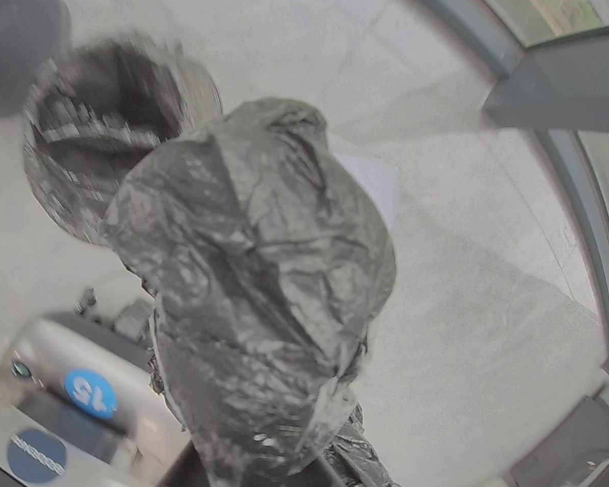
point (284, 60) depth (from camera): 0.416 m
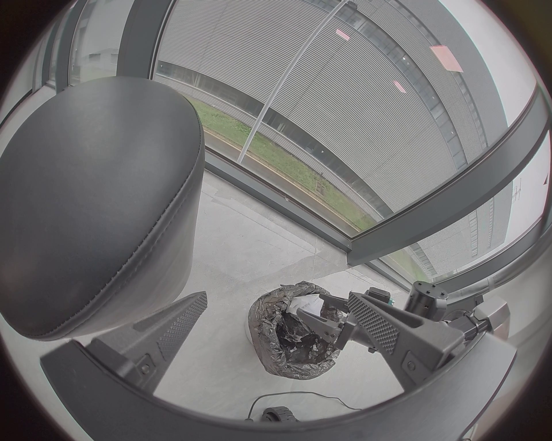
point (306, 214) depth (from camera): 0.761 m
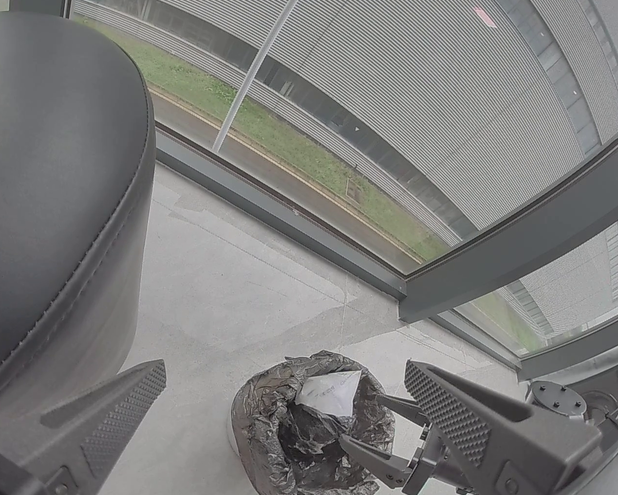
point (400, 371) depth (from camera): 0.765 m
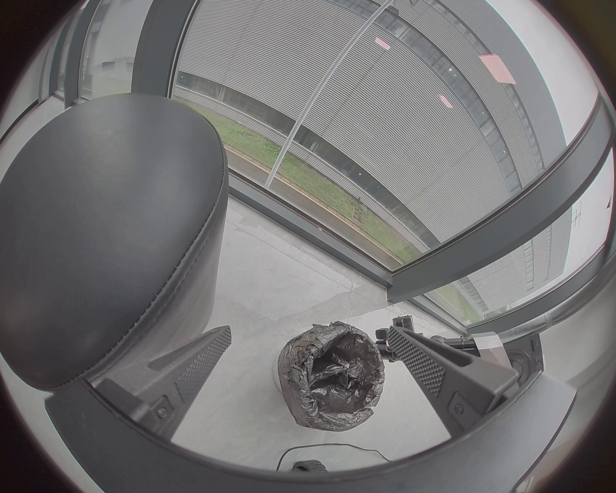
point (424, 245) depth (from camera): 0.703 m
